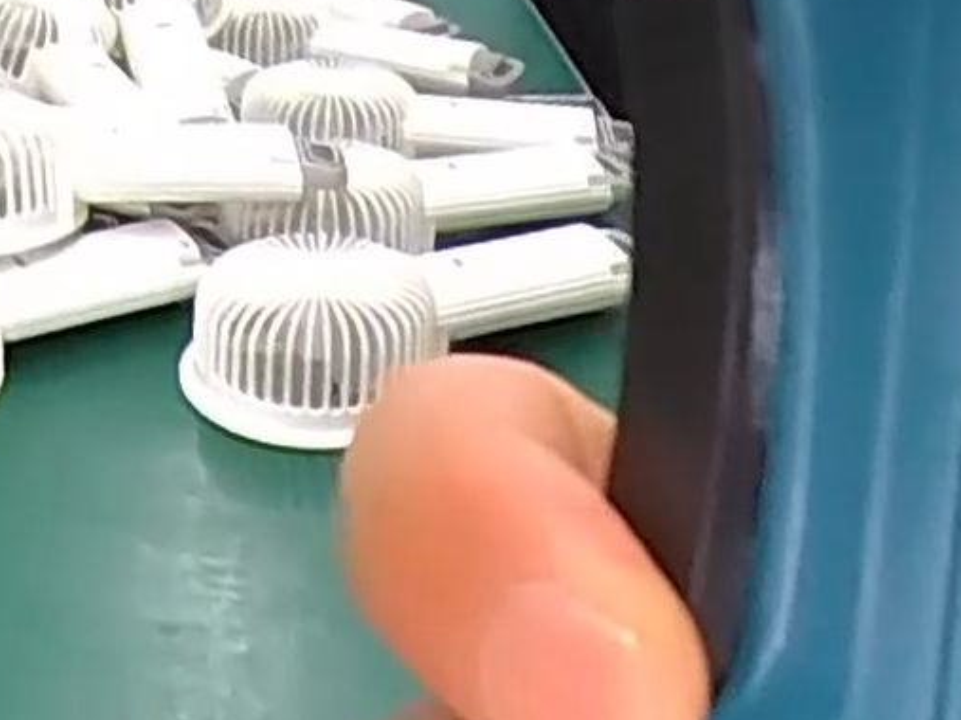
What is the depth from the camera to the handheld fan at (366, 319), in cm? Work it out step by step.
Edge pixels: (191, 319), (624, 302)
True size across the view ≈ 15.7 cm
Size in the image = √((624 - 191)² + (319 - 302)²) = 433 px
Focal length ≈ 1430 px
Depth = focal length · true size / size in the image = 1430 · 15.7 / 433 = 51.8 cm
